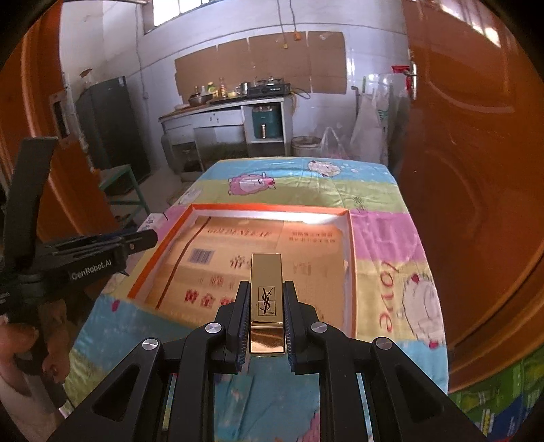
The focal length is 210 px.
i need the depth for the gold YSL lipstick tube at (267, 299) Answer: approx. 4.3 inches
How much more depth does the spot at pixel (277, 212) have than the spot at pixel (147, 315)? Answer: approx. 4.5 inches
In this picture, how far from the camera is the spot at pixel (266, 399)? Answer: approx. 6.5 inches
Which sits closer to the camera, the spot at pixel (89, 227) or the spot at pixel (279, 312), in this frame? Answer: the spot at pixel (279, 312)
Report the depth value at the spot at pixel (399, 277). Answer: approx. 10.1 inches
